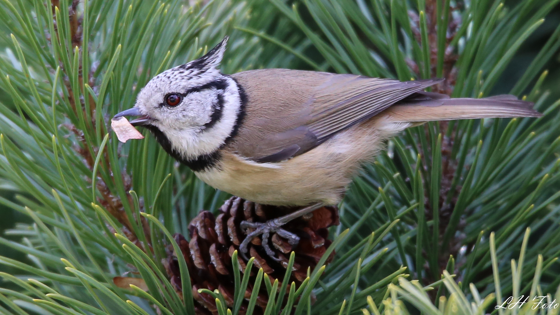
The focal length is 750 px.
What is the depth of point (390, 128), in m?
0.21
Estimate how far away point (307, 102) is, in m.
0.21
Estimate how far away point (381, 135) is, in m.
0.22
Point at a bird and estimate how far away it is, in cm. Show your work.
Pixel: (288, 127)
Opposite edges: (113, 117), (540, 114)
Span in the image = √((540 − 113)² + (117 − 114)²) = 427 px
Physical span ≈ 11.5 cm
Distance from the camera = focal length × physical span ÷ span in the image = 750 × 11.5 ÷ 427 = 20.2 cm
